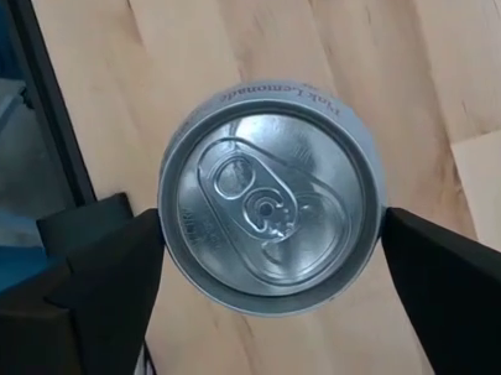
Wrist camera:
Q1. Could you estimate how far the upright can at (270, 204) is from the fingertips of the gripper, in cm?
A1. 1.3 cm

